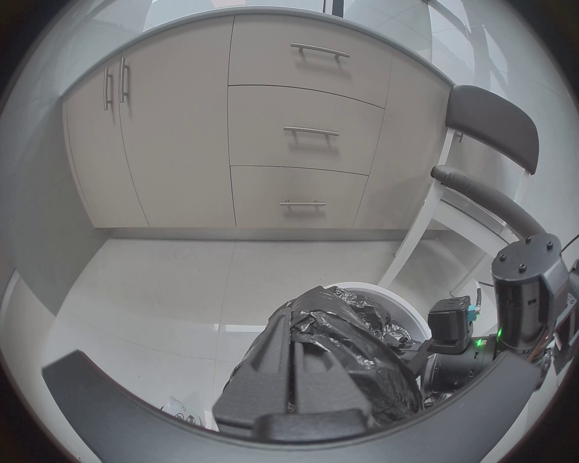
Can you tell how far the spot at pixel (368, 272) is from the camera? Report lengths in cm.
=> The camera is 57 cm from the spot at pixel (368, 272).
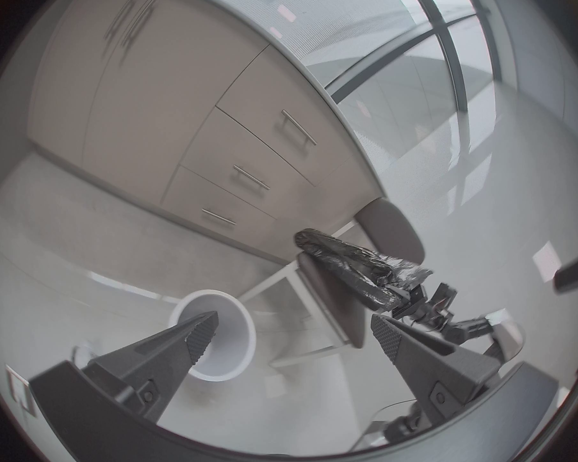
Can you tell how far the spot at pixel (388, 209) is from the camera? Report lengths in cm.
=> The camera is 68 cm from the spot at pixel (388, 209).
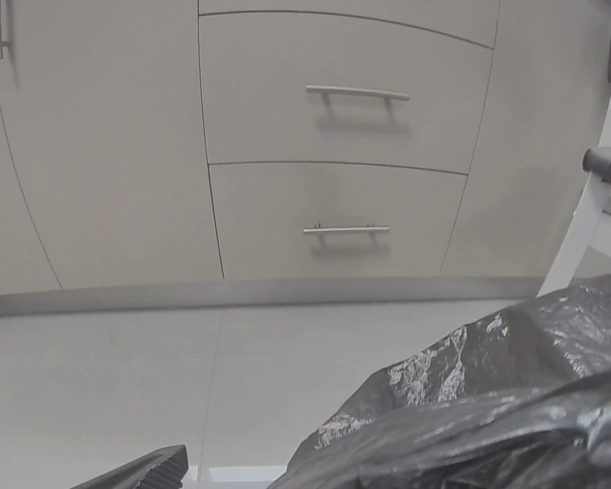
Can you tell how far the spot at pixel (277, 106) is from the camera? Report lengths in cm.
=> The camera is 43 cm from the spot at pixel (277, 106).
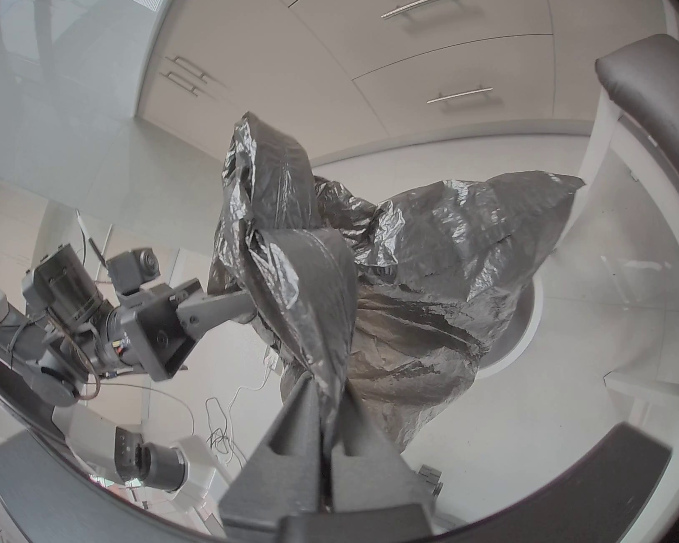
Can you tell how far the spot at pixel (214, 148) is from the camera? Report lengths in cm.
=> The camera is 78 cm from the spot at pixel (214, 148).
